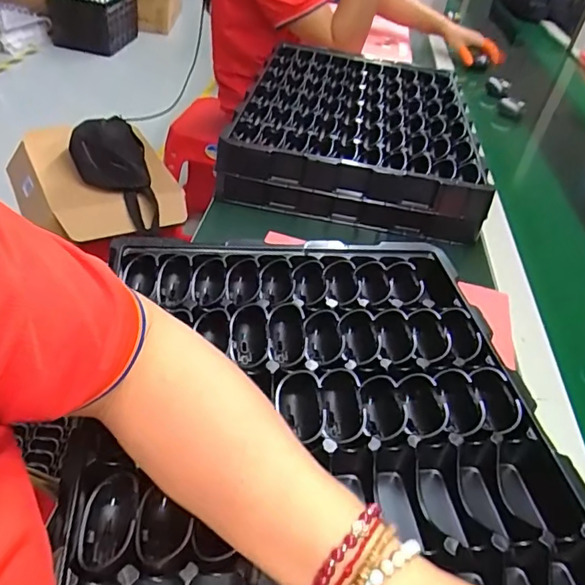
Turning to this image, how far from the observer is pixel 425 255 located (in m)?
0.525

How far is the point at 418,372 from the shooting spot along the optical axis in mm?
412

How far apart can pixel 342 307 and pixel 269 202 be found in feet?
0.716

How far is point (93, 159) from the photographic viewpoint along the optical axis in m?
0.997

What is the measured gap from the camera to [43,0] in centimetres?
200.6

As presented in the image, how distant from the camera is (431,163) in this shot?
0.669 metres

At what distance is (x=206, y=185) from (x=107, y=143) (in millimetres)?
450

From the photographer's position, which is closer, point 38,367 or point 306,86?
point 38,367

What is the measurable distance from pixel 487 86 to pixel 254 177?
2.571 feet

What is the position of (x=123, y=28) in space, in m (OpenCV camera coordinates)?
(-0.694, -1.082, 2.099)

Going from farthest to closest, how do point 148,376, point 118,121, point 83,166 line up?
point 118,121
point 83,166
point 148,376

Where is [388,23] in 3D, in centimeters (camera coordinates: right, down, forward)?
(21.1, -58.7, 111.8)

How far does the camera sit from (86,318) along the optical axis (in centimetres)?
24.9

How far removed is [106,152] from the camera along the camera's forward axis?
1.000m

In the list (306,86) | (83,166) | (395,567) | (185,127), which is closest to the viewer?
(395,567)

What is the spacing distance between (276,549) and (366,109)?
65.8 centimetres

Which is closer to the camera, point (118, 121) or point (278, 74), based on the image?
point (278, 74)

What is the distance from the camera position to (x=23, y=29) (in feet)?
6.655

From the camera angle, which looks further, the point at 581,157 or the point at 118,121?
the point at 581,157

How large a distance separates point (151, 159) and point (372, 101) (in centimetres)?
51.5

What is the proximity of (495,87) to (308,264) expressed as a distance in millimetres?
879

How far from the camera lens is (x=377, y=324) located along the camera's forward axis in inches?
18.30

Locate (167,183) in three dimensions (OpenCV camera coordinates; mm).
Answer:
(-256, -223, 1054)
